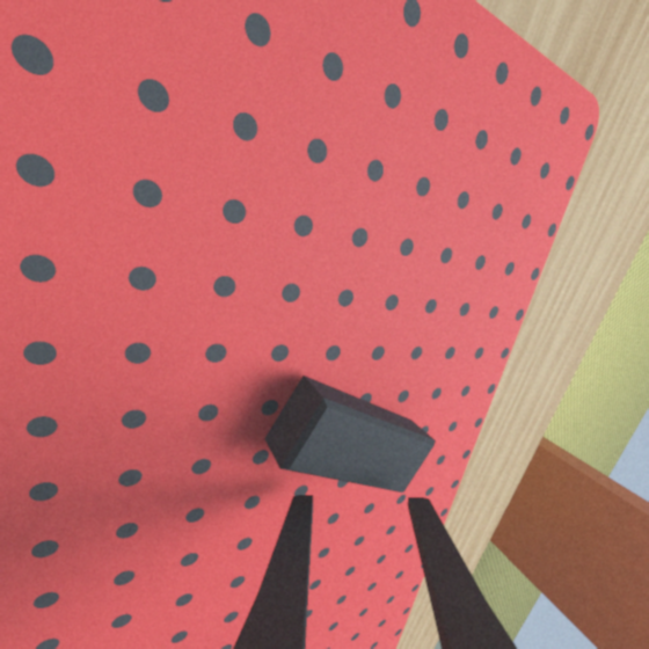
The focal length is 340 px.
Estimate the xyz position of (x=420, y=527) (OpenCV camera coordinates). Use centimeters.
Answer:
(2.6, 5.5, 9.3)

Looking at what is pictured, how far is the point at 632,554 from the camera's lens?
1.590 m

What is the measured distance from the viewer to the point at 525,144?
0.348ft

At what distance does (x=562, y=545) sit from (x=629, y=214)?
234.8 cm

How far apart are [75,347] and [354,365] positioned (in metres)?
0.069

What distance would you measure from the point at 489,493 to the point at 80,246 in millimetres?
209

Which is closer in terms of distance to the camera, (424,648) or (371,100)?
(371,100)

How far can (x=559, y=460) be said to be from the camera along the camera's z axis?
1889 millimetres

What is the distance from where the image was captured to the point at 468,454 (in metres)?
0.156

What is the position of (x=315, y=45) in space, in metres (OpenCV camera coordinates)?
(-0.002, -0.057, 0.070)

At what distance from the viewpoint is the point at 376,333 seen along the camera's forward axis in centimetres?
10.4

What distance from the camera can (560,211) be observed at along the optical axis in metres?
0.125

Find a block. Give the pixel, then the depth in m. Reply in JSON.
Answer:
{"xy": [347, 438], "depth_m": 0.092}

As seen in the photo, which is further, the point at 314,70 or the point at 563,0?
the point at 563,0

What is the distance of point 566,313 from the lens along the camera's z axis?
0.157 meters

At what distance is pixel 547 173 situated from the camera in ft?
0.378

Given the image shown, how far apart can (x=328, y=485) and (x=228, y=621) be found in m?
0.059
